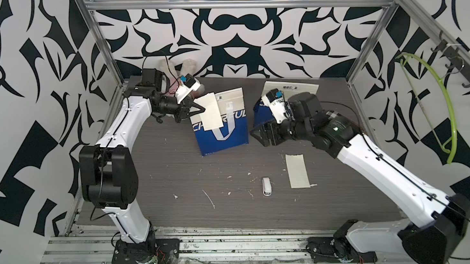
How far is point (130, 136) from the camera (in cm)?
53.4
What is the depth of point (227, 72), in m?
1.242
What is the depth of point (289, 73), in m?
1.258
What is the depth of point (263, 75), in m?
1.263
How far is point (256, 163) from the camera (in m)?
0.939
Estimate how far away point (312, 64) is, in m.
1.209
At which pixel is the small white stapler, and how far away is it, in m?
(267, 190), 0.847 m
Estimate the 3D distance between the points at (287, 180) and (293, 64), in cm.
58.8
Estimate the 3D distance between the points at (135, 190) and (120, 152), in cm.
11.0
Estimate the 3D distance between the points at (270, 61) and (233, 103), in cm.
45.7
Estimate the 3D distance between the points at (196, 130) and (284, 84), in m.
0.348
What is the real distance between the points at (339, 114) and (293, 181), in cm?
37.6
